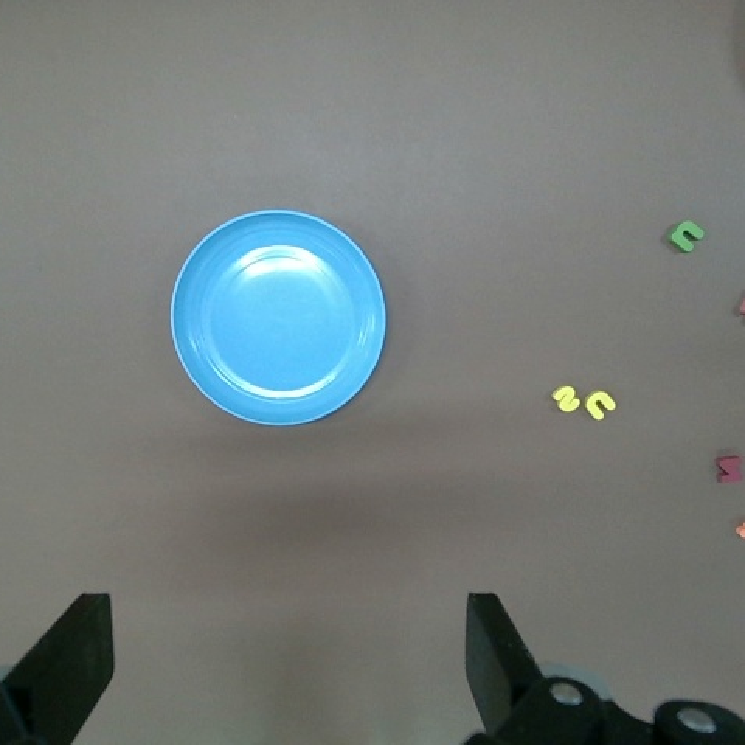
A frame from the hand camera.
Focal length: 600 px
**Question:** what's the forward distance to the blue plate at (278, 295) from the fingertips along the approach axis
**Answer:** Approx. 16.3 inches.

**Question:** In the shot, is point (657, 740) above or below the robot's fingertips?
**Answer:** In the shot, point (657, 740) is below the robot's fingertips.

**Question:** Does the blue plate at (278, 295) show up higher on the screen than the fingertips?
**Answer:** Yes.

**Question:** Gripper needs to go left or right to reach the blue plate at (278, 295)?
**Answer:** Pretty sure it's left.

